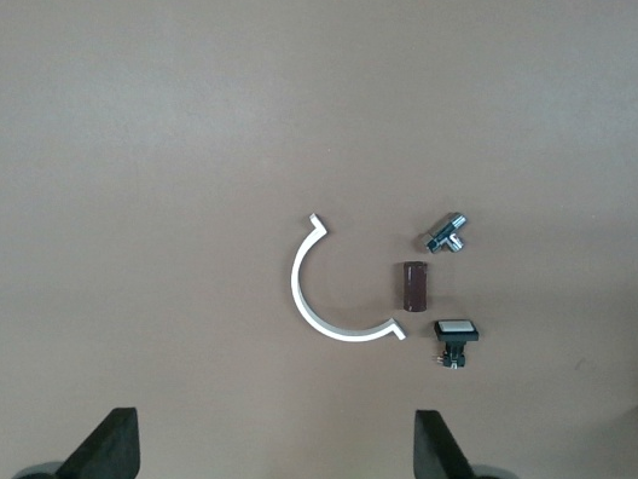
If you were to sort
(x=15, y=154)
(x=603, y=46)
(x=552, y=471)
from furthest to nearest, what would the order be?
(x=552, y=471) > (x=15, y=154) > (x=603, y=46)

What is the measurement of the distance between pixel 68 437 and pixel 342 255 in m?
0.49

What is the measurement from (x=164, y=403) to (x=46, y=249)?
0.887 ft

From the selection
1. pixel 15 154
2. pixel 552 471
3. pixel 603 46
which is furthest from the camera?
pixel 552 471

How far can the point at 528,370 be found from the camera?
2.083 feet

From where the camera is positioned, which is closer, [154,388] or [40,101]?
[40,101]

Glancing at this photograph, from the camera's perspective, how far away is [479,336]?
0.63 m

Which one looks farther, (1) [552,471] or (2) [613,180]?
(1) [552,471]

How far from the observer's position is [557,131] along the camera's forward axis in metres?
0.58

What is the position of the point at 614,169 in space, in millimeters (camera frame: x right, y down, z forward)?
(365, -85, 589)

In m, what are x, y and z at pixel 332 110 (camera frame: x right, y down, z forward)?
(0.017, -0.158, 0.586)

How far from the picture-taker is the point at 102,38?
578mm

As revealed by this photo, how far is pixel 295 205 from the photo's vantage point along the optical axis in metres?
0.61

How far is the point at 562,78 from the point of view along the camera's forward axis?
0.57 meters

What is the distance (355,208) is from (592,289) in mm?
327

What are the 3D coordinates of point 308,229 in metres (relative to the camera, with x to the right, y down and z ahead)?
(-0.014, -0.013, 0.611)

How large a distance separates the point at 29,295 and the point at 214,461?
0.35 m

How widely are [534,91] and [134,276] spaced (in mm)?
562

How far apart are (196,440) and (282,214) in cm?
35.7

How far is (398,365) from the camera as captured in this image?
0.64m

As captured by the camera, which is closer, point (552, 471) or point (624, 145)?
point (624, 145)

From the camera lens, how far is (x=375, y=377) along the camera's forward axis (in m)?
0.64

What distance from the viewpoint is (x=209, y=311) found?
63.4cm
